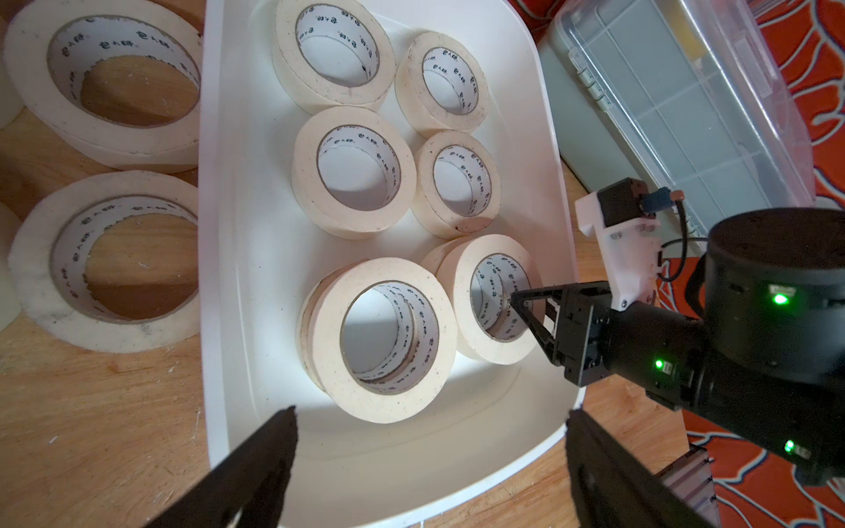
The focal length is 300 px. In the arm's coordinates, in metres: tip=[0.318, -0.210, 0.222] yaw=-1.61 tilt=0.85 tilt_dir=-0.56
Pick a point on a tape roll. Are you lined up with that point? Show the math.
Tape roll: at (75, 34)
Where the gripper would land if lowered vertically: (336, 376)
Error right in the picture ~ -0.183 m
Error up in the picture ~ 0.215 m
Picture right, in the arm's axes = (cos(yaw), sin(yaw)) = (cos(-1.61), sin(-1.61)) = (-0.039, -0.999)
Picture up, in the arm's axes = (-sin(yaw), cos(yaw)) = (0.999, -0.039)
Move = error right * picture right + error up * picture up = -0.183 * (-0.039, -0.999) + 0.215 * (0.999, -0.039) = (0.222, 0.174) m
Target = tip + move = (0.318, -0.210) + (0.222, 0.174) = (0.540, -0.036) m
Distance to move = sqrt(0.222**2 + 0.174**2) = 0.282 m
Lined up (within 0.02 m)? 0.282 >= 0.02, so no
